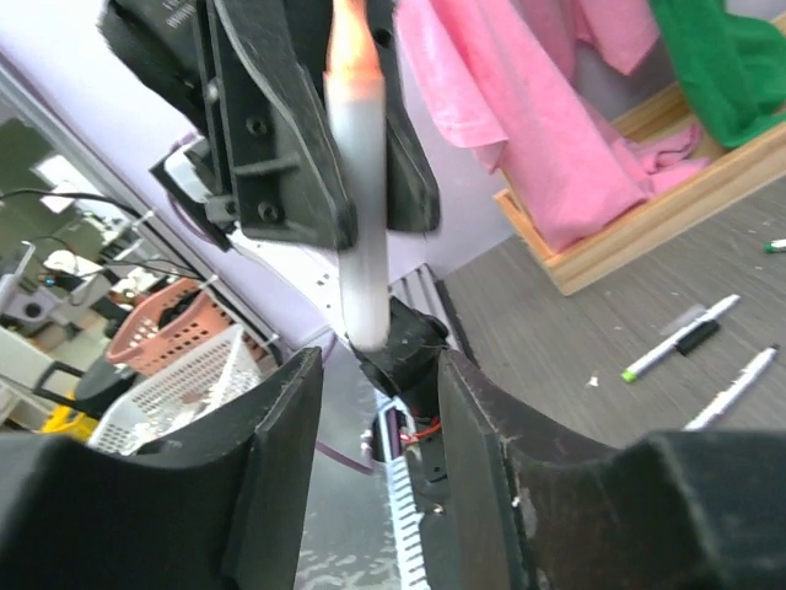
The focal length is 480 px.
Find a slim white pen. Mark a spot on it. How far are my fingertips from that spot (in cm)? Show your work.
Where the fingertips would meet: at (379, 358), depth: about 14.9 cm
Slim white pen: at (645, 363), depth: about 44.5 cm
Ahead = object depth - fingertip depth = 44.5 - 14.9 = 29.6 cm
Right of the fingertips: about 24.3 cm
Down from the fingertips: about 4.0 cm
Total distance = sqrt(ahead^2 + right^2 + down^2) = sqrt(29.6^2 + 24.3^2 + 4.0^2) = 38.5 cm
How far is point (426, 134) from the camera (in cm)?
70.1
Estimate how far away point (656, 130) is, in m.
0.69
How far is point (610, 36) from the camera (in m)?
0.61
